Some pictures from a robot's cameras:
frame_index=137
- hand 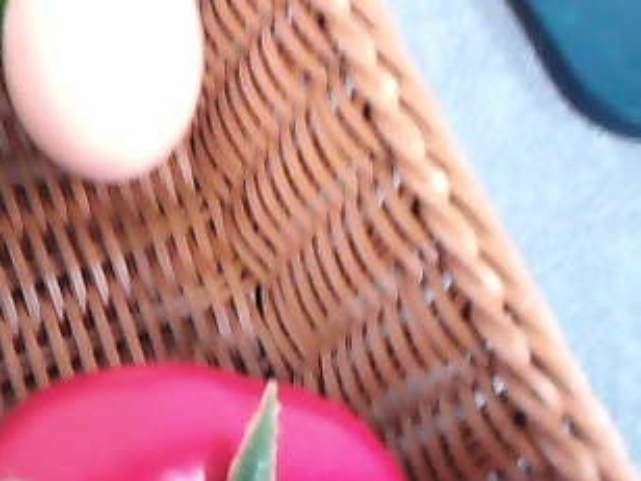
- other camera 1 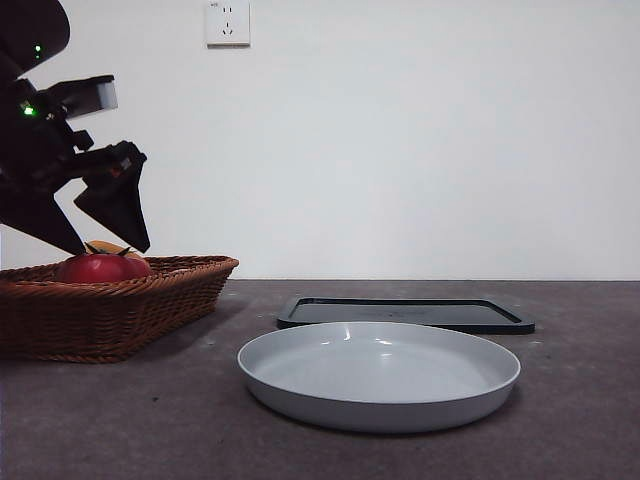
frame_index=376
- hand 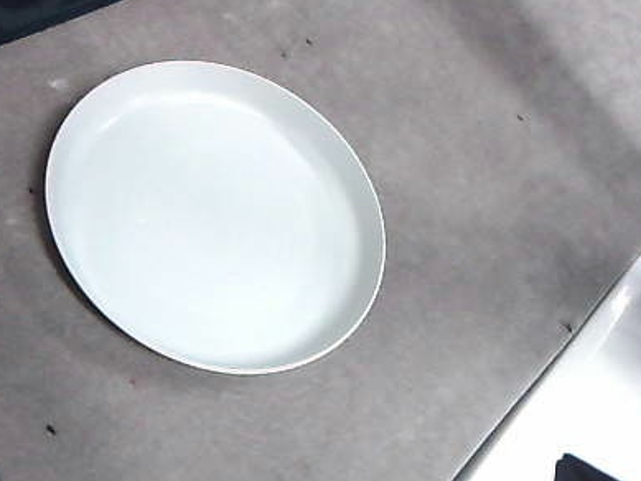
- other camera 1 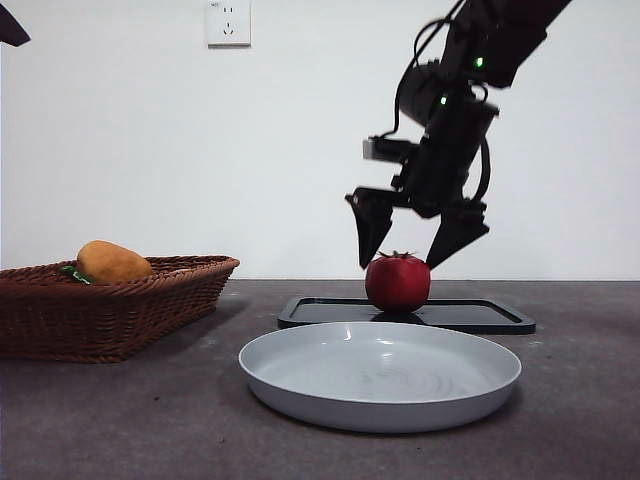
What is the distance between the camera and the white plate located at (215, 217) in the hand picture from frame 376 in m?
Approximately 0.409 m.

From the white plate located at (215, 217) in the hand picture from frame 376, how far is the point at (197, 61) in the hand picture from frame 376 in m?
Approximately 0.095 m.

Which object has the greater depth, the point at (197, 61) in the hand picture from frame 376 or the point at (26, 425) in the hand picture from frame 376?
The point at (197, 61) in the hand picture from frame 376.

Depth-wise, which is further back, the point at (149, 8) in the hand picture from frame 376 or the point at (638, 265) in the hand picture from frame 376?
The point at (638, 265) in the hand picture from frame 376.

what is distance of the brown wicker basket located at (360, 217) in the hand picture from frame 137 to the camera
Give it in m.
Approximately 0.189 m.

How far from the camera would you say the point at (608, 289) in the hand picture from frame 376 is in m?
Approximately 0.517 m.

